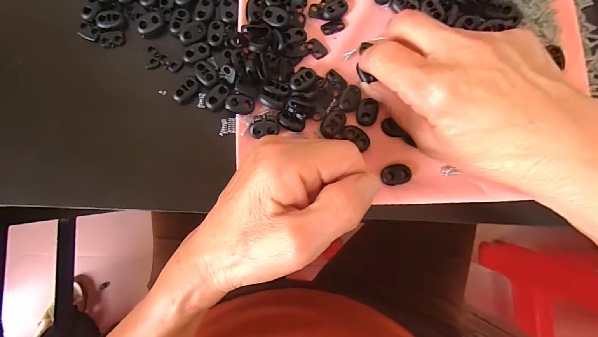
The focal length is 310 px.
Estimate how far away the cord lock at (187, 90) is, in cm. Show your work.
Edges: (196, 79), (176, 101)
True size ≈ 2.3 cm
Size in pixels = √((196 − 176)² + (101 − 79)²) = 30 px
Distance from the camera = focal length × true size / size in pixels = 310 × 2.3 / 30 = 23.8 cm
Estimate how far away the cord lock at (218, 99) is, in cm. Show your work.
Edges: (223, 84), (210, 110)
True size ≈ 2.2 cm
Size in pixels = √((223 − 210)² + (110 − 84)²) = 29 px
Distance from the camera = focal length × true size / size in pixels = 310 × 2.2 / 29 = 23.5 cm
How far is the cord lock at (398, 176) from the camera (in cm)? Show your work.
Edges: (380, 175), (412, 175)
True size ≈ 2.3 cm
Size in pixels = 412 − 380 = 32 px
Distance from the camera = focal length × true size / size in pixels = 310 × 2.3 / 32 = 22.3 cm
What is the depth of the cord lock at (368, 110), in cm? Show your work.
Edges: (367, 98), (367, 126)
True size ≈ 2.1 cm
Size in pixels = 126 − 98 = 28 px
Distance from the camera = focal length × true size / size in pixels = 310 × 2.1 / 28 = 23.2 cm
